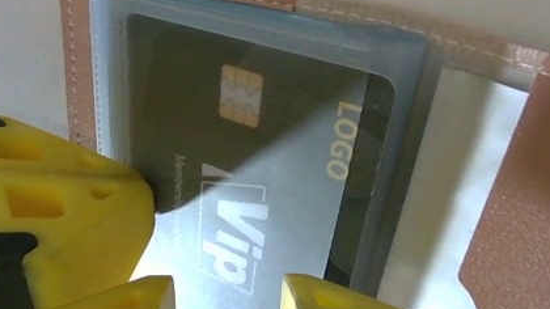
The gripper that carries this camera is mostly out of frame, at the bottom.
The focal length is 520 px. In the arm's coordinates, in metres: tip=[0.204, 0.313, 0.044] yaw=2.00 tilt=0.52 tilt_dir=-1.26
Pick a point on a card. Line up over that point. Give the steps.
Card: at (250, 182)
Spot straight below the gripper: (267, 251)
Error right in the image ≈ -0.005 m
Error up in the image ≈ 0.016 m
Image right, in the arm's axes = (cos(yaw), sin(yaw)) = (cos(2.00), sin(2.00)) = (-0.416, 0.909)
Image up, in the arm's axes = (-sin(yaw), cos(yaw)) = (-0.909, -0.416)
Move = error right × image right + error up × image up = -0.005 × (-0.416, 0.909) + 0.016 × (-0.909, -0.416) = (-0.012, -0.011) m
New position = tip + move = (0.204, 0.313) + (-0.012, -0.011) = (0.192, 0.302) m
Distance to move = √((-0.012)² + (-0.011)²) = 0.016 m
Lined up before moving (within 0.02 m)? 0.016 < 0.02, so yes
